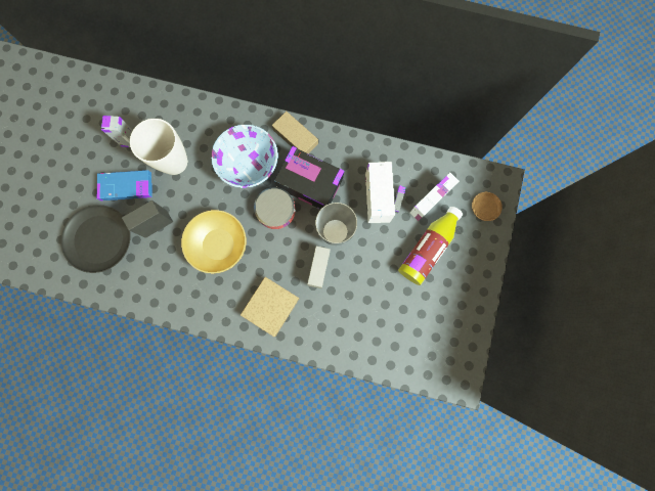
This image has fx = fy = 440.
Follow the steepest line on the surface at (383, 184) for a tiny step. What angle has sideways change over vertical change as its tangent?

90 deg

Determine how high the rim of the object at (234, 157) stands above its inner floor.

0.06 m

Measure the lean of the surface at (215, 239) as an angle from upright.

90 deg

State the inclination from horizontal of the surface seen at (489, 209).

0 deg

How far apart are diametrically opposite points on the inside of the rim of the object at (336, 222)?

0.08 m

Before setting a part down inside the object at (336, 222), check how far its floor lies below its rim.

0.09 m

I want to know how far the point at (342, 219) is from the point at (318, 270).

0.13 m

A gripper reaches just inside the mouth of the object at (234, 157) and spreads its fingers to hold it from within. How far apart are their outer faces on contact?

0.13 m

